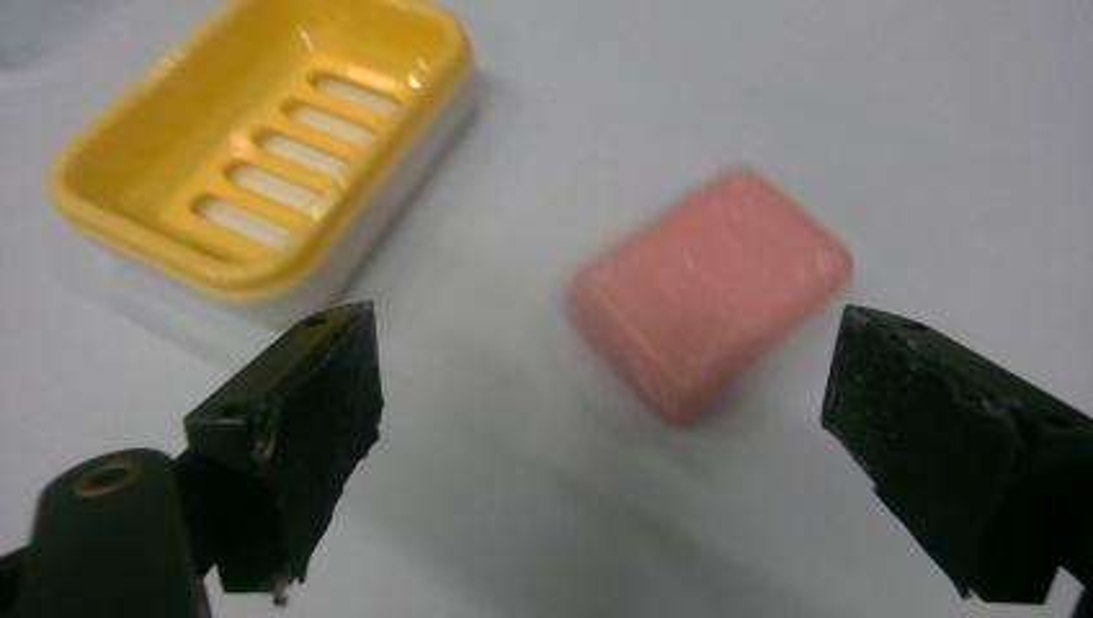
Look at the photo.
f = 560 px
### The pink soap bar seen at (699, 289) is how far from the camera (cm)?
16 cm

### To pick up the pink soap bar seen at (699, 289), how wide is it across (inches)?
2 in

